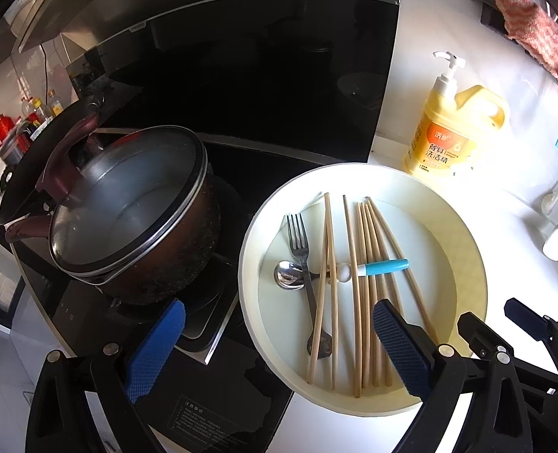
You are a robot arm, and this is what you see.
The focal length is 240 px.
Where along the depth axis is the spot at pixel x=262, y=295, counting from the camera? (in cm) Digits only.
25.4
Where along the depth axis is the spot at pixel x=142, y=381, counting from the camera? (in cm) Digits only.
6.0
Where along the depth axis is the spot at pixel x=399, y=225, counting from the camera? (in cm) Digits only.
29.6
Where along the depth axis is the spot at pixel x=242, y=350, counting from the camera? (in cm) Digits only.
24.2
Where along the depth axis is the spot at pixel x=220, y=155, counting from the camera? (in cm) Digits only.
43.1
